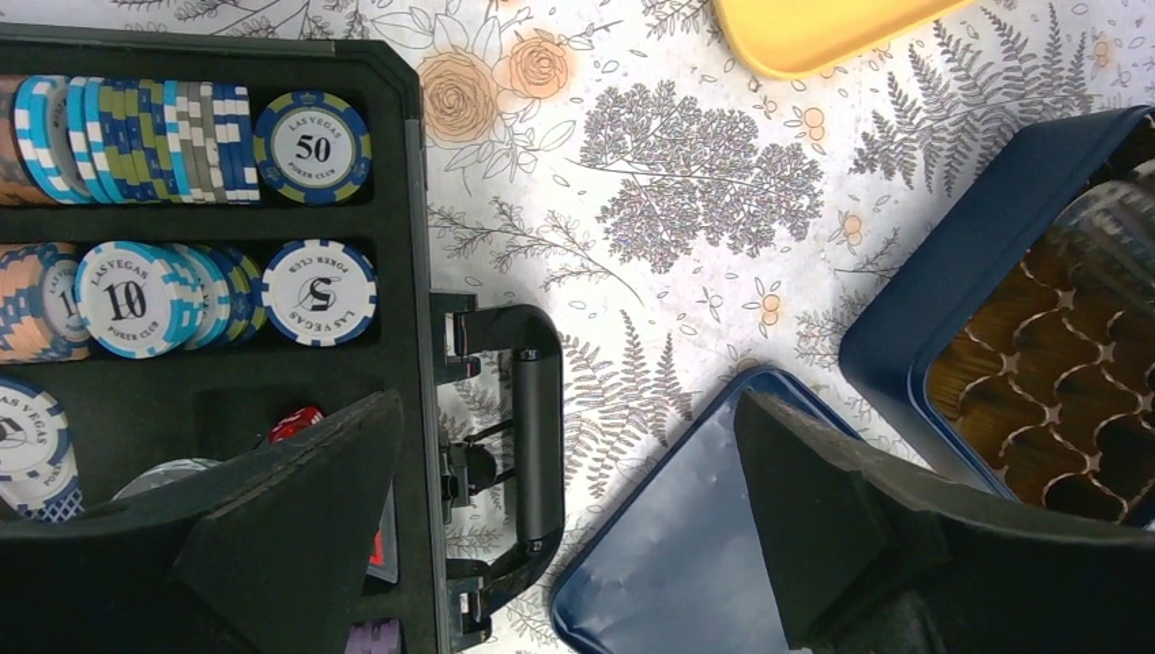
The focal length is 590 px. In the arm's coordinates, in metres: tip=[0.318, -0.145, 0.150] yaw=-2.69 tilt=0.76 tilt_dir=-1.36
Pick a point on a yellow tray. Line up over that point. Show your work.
Yellow tray: pixel (792, 37)
Going straight down, the gripper lands at: (518, 340)
Offset right in the picture ≈ 0.137 m
Offset up in the picture ≈ 0.143 m
Picture right, in the arm's axes = (cos(yaw), sin(yaw)) = (cos(-2.69), sin(-2.69)) = (-0.900, -0.436)
Picture up, in the arm's axes = (-sin(yaw), cos(yaw)) = (0.436, -0.900)
Move = offset right × picture right + offset up × picture up = 0.137 × (-0.900, -0.436) + 0.143 × (0.436, -0.900) = (-0.061, -0.188) m
New position = tip + move = (0.318, -0.145) + (-0.061, -0.188) = (0.257, -0.333) m
Distance to move = √((-0.061)² + (-0.188)²) = 0.198 m
Lined up to begin with (within 0.02 m)? 0.198 ≥ 0.02, so no
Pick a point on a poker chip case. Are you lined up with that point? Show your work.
Poker chip case: pixel (179, 405)
Going straight down, the gripper lands at: (518, 340)
Offset right in the picture ≈ -0.125 m
Offset up in the picture ≈ -0.017 m
Picture right, in the arm's axes = (cos(yaw), sin(yaw)) = (cos(-2.69), sin(-2.69)) = (-0.900, -0.436)
Picture up, in the arm's axes = (-sin(yaw), cos(yaw)) = (0.436, -0.900)
Move = offset right × picture right + offset up × picture up = -0.125 × (-0.900, -0.436) + (-0.017) × (0.436, -0.900) = (0.105, 0.070) m
New position = tip + move = (0.318, -0.145) + (0.105, 0.070) = (0.423, -0.075) m
Distance to move = √(0.105² + 0.070²) = 0.126 m
Lined up (within 0.02 m)? 0.126 ≥ 0.02, so no
